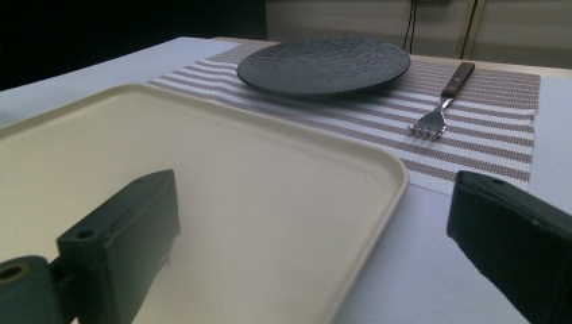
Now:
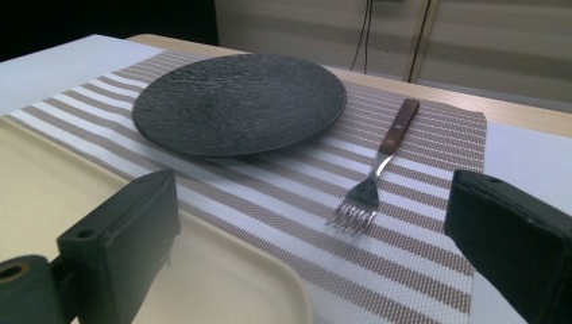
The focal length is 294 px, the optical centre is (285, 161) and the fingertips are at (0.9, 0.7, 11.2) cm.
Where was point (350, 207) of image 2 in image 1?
[421, 128]
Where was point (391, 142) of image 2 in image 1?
[452, 88]
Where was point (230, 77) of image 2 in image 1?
[305, 55]
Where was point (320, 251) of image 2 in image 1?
[402, 151]
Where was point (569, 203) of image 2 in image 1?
out of view
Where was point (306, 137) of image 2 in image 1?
[380, 82]
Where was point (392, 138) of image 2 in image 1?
[452, 86]
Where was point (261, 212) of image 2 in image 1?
[350, 132]
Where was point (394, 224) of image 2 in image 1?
[460, 137]
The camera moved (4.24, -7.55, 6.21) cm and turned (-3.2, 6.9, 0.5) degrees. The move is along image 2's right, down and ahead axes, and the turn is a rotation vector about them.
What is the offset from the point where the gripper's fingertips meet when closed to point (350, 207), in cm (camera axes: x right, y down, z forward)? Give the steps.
Match in image 1: (421, 128)
Lens distortion: small
Without the rotation = (421, 128) rotated by (3.2, -6.9, -0.5) degrees = (381, 112)
Disparity in y = 112 - 207 = -95 px
Pixels from centre = 112 - 161 = -49 px
Depth = (focal length × move down - pixels from centre × move ahead) / disparity = (294 × (-7.55) - (-49) × 6.21) / (-95) = (-2219.7 - (-304.29)) / (-95) = -1915.41 / (-95) = 20.2 cm
Right of the camera = (x - centre x) × depth / focal length = (350 - 285) × 20.2 / 294 = 4.5 cm
Down from the camera = (y - centre y) × depth / focal length = (207 - 161) × 20.2 / 294 = 3.2 cm
Offset = (right, down, depth) - fingertips = (4.5, 3.2, 20.2) - (0.9, 0.7, 11.2) = (3.6, 2.5, 9.0) cm
Is that point where the fingertips would close? no
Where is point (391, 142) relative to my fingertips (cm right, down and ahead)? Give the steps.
Match in image 1: (452, 88)
Lens distortion: small
Without the rotation = (452, 88) rotated by (3.2, -6.9, -0.5) degrees = (409, 74)
Disparity in y = 74 - 142 = -68 px
Pixels from centre = 74 - 161 = -87 px
Depth = (focal length × move down - pixels from centre × move ahead) / disparity = (294 × (-7.55) - (-87) × 6.21) / (-68) = (-2219.7 - (-540.27)) / (-68) = -1679.43 / (-68) = 24.7 cm
Right of the camera = (x - centre x) × depth / focal length = (391 - 285) × 24.7 / 294 = 8.9 cm
Down from the camera = (y - centre y) × depth / focal length = (142 - 161) × 24.7 / 294 = -1.6 cm
Offset = (right, down, depth) - fingertips = (8.9, -1.6, 24.7) - (0.9, 0.7, 11.2) = (8.0, -2.3, 13.5) cm
Is that point where the fingertips would close? no
